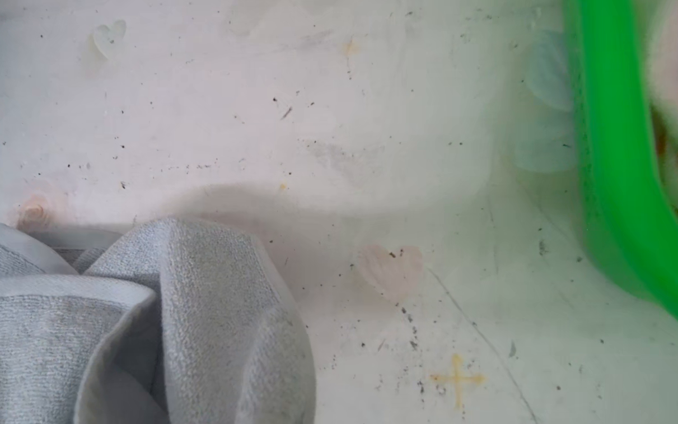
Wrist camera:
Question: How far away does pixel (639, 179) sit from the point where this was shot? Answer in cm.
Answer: 13.4 centimetres.

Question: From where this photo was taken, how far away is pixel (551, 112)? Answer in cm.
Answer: 24.9 centimetres.

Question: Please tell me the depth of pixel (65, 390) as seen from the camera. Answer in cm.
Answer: 13.6 centimetres.

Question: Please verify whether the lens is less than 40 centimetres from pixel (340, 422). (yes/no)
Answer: Yes.

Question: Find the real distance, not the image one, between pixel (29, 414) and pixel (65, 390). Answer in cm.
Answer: 1.8 centimetres.

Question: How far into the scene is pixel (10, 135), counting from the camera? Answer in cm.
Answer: 29.6 centimetres.

